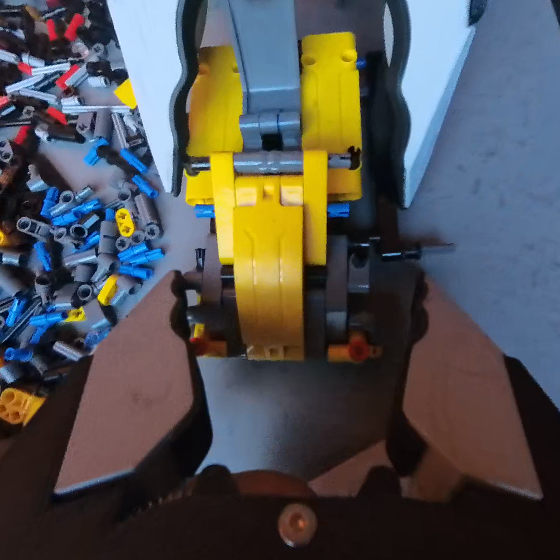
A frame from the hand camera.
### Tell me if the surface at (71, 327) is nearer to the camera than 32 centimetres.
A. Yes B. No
A. Yes

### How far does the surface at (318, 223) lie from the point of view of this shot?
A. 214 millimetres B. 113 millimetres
B. 113 millimetres

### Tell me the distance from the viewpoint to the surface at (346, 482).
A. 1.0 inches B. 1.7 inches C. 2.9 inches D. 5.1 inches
D. 5.1 inches

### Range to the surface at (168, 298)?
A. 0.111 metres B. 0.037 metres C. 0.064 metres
A. 0.111 metres

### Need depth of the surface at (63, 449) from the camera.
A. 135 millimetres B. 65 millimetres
B. 65 millimetres

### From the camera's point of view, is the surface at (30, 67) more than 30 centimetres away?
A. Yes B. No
B. No

